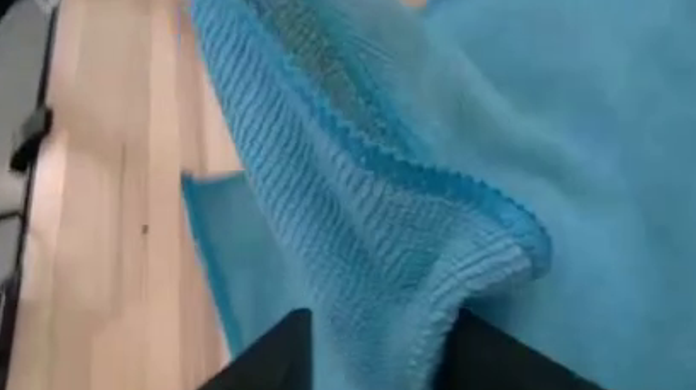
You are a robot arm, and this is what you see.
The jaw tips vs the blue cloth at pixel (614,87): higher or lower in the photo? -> Lower
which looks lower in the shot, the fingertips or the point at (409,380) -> The point at (409,380)
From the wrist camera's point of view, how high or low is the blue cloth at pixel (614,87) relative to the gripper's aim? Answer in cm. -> Up by 4.1 cm
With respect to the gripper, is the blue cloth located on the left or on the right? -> Right
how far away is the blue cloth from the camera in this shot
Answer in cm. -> Around 14.6 cm
